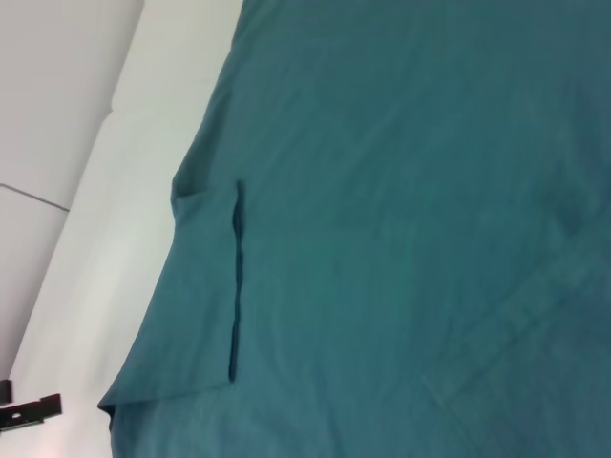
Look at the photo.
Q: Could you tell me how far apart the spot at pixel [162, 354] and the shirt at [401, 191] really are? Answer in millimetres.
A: Approximately 269 millimetres.
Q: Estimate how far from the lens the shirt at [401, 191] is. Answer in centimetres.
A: Approximately 39.3 centimetres.
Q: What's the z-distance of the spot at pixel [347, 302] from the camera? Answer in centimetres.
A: Approximately 39.2 centimetres.
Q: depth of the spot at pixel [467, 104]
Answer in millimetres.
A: Approximately 378 millimetres.
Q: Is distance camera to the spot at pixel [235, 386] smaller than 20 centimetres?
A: No.
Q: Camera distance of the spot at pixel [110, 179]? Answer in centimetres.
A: Approximately 77.5 centimetres.
